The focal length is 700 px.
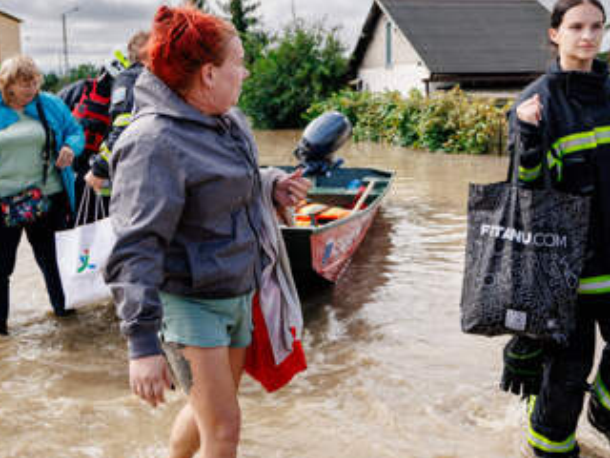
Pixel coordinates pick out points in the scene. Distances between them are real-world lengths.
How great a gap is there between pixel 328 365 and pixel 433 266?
2.85 meters

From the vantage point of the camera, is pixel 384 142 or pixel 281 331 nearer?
pixel 281 331

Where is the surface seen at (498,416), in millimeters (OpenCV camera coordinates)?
(1078, 1037, 3943)

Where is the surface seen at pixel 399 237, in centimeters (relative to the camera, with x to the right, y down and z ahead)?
(120, 10, 886)

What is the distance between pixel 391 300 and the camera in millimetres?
6274

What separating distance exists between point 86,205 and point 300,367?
3065 millimetres

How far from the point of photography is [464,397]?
13.9 ft

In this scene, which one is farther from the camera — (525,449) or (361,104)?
(361,104)

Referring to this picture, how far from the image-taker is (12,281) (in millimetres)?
6766

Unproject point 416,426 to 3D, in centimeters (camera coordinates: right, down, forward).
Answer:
(61, 107, 389)

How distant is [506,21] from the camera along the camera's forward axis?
3058cm

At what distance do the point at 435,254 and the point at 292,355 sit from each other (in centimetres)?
548

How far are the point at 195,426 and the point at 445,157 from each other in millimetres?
16524

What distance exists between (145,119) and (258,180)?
1.45ft

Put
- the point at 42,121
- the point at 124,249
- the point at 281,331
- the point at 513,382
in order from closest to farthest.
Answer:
1. the point at 124,249
2. the point at 281,331
3. the point at 513,382
4. the point at 42,121

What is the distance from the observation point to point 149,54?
7.28ft

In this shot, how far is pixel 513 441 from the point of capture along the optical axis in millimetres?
3605

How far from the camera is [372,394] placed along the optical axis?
171 inches

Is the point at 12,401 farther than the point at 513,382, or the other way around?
the point at 12,401

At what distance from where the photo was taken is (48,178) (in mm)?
4948

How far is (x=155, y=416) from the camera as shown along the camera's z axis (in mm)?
4048

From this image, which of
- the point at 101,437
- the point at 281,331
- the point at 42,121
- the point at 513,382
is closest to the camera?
the point at 281,331

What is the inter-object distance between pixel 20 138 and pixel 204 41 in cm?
303
